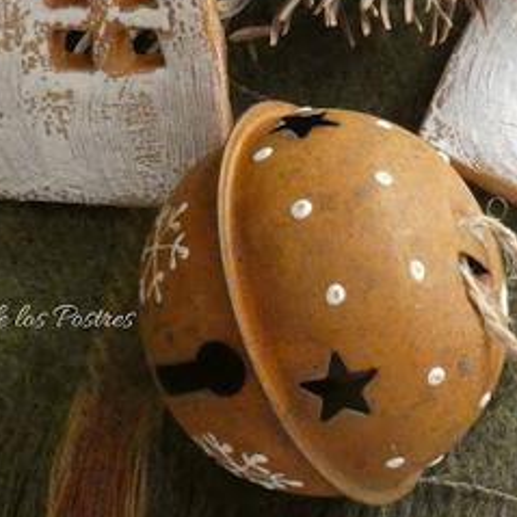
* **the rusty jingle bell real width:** 65 mm
